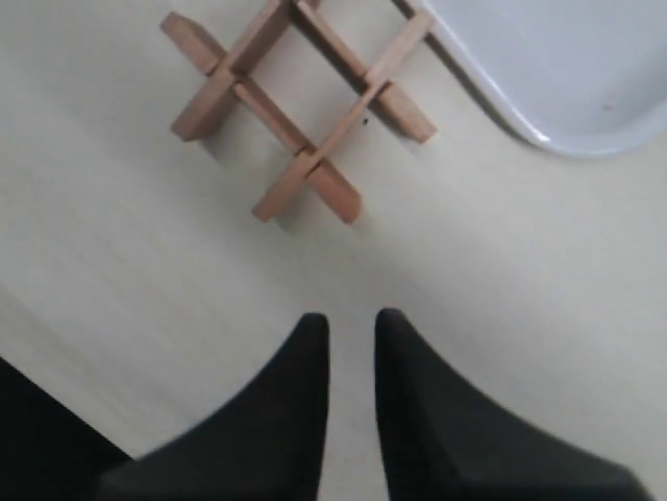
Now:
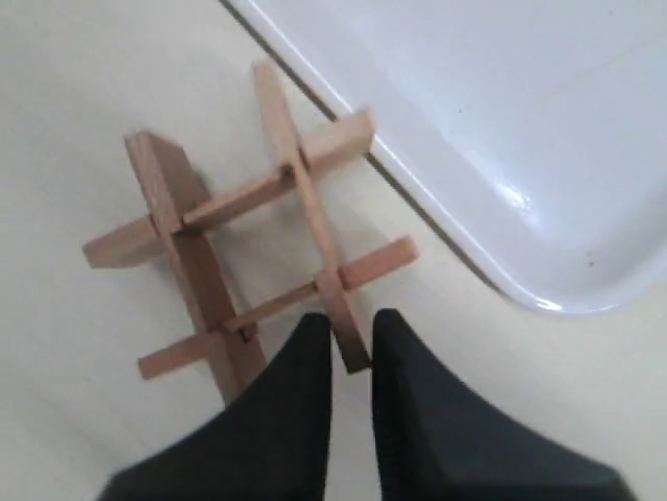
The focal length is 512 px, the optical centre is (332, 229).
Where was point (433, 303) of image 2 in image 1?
[448, 145]
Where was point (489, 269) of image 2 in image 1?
[507, 113]
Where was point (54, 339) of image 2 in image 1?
[86, 163]
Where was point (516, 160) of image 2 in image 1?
out of view
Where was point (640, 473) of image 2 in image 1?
[633, 318]
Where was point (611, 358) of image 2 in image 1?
[618, 207]
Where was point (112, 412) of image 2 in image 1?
[141, 234]
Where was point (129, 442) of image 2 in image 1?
[157, 262]
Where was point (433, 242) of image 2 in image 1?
[453, 83]
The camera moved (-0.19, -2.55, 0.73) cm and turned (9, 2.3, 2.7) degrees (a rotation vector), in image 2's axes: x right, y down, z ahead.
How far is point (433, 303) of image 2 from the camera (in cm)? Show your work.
Match in image 1: (448, 145)
Lens distortion: small
Without the rotation = (448, 145) rotated by (-9, -2.3, -2.7) degrees = (423, 222)
Parallax in y = 222 - 303 = -81 px
Pixels from centre = 222 - 229 = -7 px
Depth = (focal length · move down - pixels from centre · move ahead) / parallax = (512 · (-2.55) - (-7) · 0.73) / (-81) = (-1305.6 - (-5.11)) / (-81) = -1300.49 / (-81) = 16.1 cm
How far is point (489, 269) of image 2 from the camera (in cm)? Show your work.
Match in image 1: (507, 113)
Lens distortion: small
Without the rotation = (507, 113) rotated by (-9, -2.3, -2.7) degrees = (477, 189)
Parallax in y = 189 - 269 = -80 px
Pixels from centre = 189 - 229 = -40 px
Depth = (focal length · move down - pixels from centre · move ahead) / parallax = (512 · (-2.55) - (-40) · 0.73) / (-80) = (-1305.6 - (-29.2)) / (-80) = -1276.4 / (-80) = 16.0 cm
